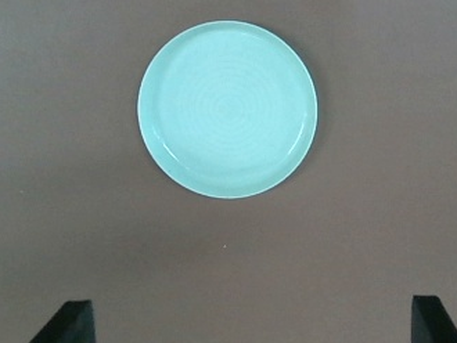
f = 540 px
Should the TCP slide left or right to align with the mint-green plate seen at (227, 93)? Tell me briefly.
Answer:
I'm going with left.
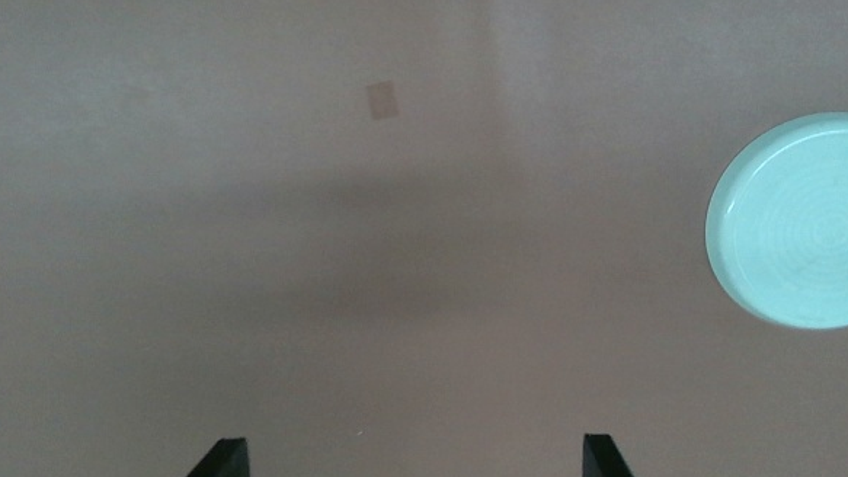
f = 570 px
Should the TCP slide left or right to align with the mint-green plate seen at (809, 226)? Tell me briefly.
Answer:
I'm going with right.
